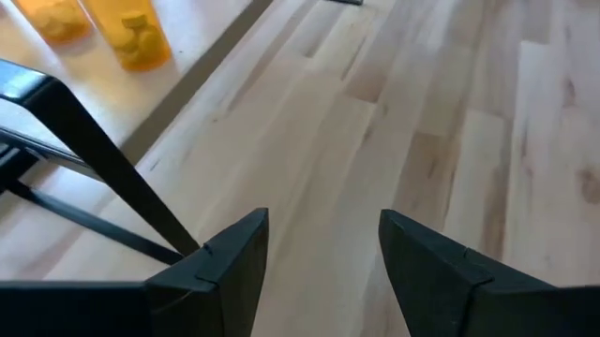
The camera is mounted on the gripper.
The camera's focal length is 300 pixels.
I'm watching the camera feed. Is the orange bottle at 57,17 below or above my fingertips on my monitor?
Above.

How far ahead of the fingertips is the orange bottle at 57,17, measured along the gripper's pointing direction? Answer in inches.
2.1 in.

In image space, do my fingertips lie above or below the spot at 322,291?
Above.

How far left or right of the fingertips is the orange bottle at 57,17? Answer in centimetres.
Left by 12.1 cm.

